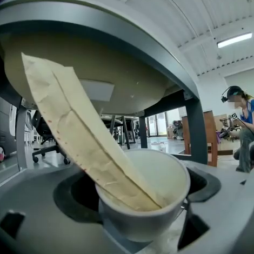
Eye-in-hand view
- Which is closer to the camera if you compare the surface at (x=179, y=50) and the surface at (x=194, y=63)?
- the surface at (x=179, y=50)
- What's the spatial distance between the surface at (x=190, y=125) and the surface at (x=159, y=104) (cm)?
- 20.5cm
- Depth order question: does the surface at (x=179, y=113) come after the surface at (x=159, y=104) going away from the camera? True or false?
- true
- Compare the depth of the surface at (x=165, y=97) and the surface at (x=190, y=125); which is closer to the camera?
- the surface at (x=190, y=125)
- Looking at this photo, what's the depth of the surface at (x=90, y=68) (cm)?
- 12.1cm
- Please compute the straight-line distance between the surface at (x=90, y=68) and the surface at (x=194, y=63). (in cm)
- 363.2cm
